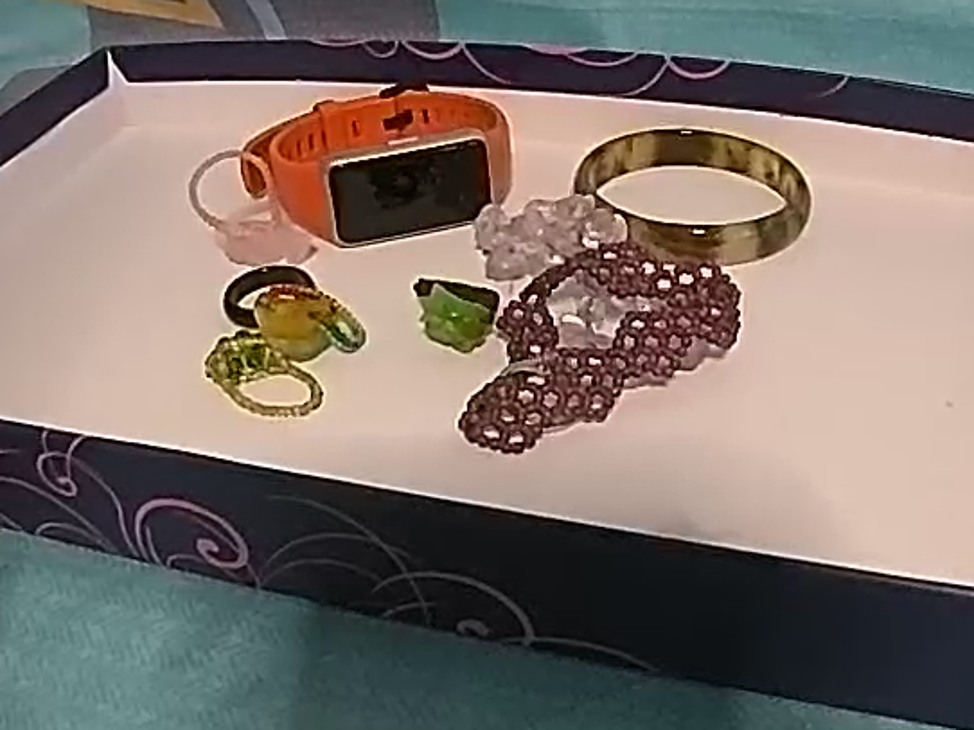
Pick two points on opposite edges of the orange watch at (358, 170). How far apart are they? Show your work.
True span ≈ 7.0 cm
Edges: (251, 194), (508, 138)
Apparent span = √((508 − 251)² + (194 − 138)²) = 263 px
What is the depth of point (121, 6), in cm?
43.4
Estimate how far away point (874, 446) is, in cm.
20.6
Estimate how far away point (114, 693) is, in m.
0.181
